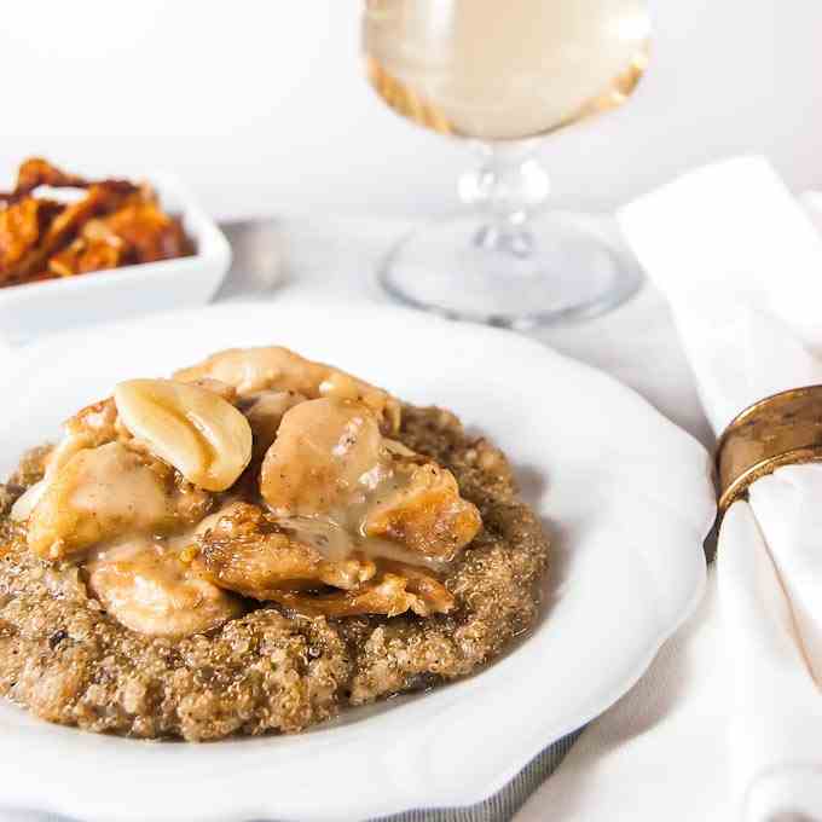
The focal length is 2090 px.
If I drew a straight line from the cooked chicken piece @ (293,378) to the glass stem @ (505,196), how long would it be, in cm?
Looks like 15.5 centimetres.
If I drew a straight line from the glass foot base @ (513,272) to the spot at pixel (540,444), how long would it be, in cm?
Looks like 11.5 centimetres.
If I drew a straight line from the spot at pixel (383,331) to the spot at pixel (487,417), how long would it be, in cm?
Looks like 4.1 centimetres.
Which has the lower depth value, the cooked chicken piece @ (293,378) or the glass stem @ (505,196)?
The cooked chicken piece, I think.
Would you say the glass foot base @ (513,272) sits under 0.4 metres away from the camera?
no
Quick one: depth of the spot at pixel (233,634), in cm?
Depth: 41.2 centimetres.
